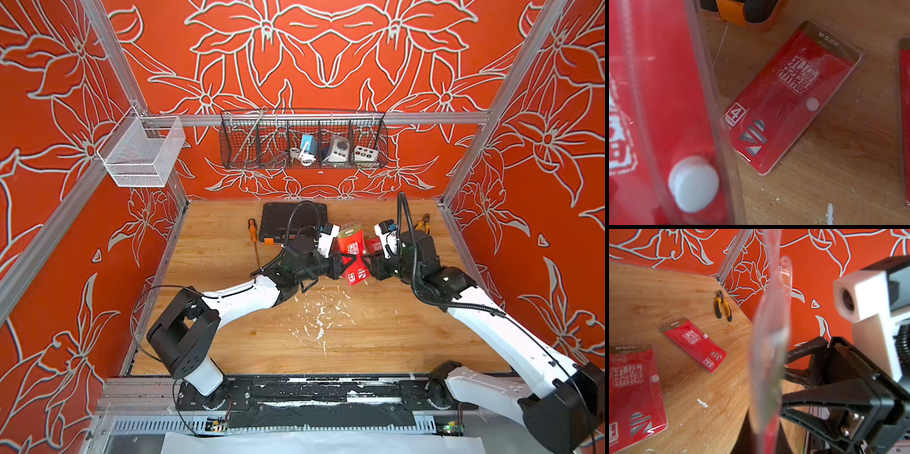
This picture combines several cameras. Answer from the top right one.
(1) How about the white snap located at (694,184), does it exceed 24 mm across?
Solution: No.
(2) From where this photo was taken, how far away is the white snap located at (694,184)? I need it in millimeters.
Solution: Around 86 mm.
